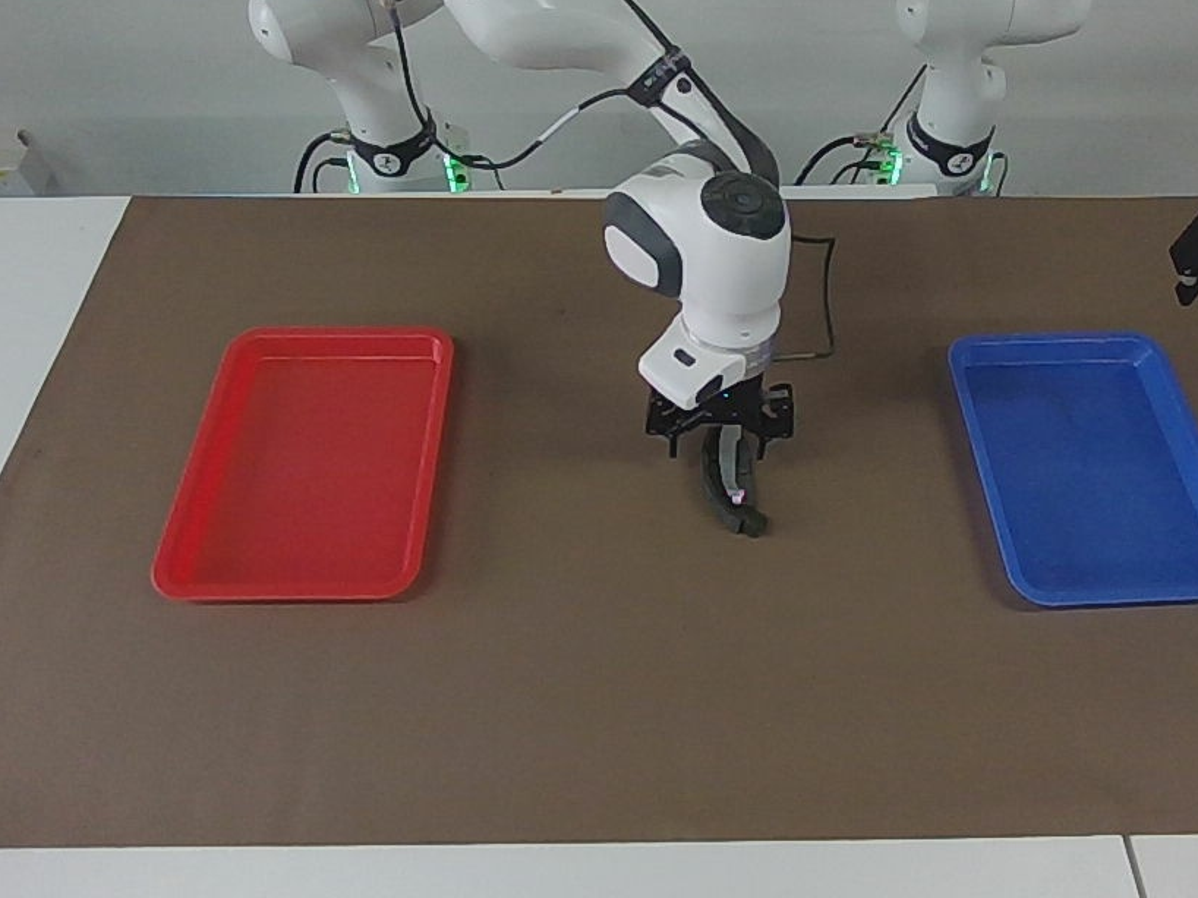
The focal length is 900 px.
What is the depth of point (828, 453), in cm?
101.6
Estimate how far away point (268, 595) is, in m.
0.89
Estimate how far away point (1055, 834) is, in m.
0.79
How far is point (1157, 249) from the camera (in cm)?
120.9
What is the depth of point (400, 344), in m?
1.07
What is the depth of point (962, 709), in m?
0.86
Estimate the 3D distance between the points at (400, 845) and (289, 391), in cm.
51.6
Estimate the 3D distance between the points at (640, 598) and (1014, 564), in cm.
38.3
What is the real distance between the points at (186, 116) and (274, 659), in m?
1.41
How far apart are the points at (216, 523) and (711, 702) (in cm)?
54.8
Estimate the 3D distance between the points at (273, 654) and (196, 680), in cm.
7.1
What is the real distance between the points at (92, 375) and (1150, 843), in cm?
120.3
